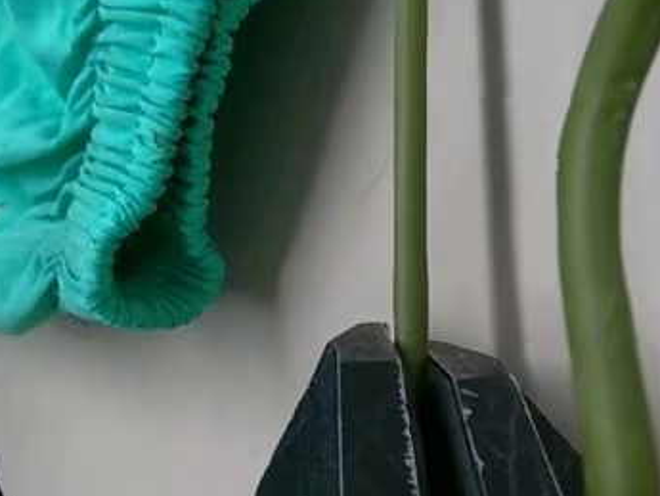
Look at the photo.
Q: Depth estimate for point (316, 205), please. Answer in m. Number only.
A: 0.119
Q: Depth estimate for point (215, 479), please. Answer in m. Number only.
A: 0.124
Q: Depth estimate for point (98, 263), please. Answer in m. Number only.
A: 0.113
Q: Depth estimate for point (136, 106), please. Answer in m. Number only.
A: 0.113
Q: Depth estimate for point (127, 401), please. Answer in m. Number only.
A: 0.142
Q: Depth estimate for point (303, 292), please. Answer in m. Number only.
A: 0.119
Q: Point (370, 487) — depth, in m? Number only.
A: 0.062
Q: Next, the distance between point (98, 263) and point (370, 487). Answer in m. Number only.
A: 0.066
